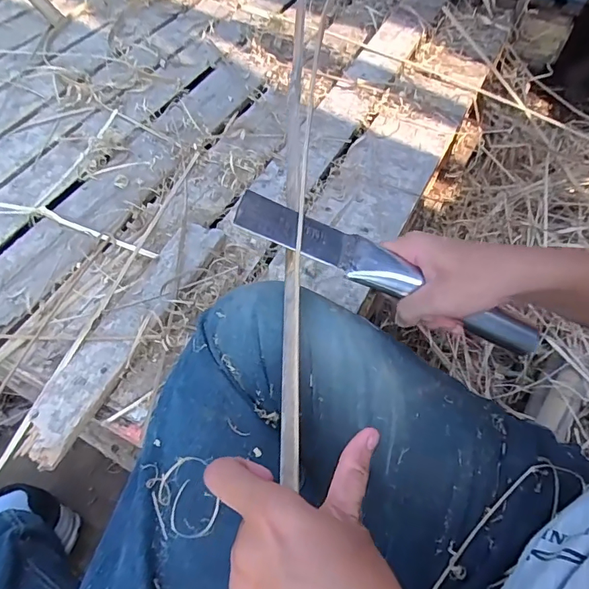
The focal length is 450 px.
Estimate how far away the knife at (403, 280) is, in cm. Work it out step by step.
Opposite edges: (238, 203), (538, 342)
Physical size across the line of sight ≈ 26.7 cm
Size in the image = √((538 - 238)² + (342 - 203)²) = 331 px
Distance = focal length × physical size / size in the image = 450 × 26.7 / 331 = 36.3 cm
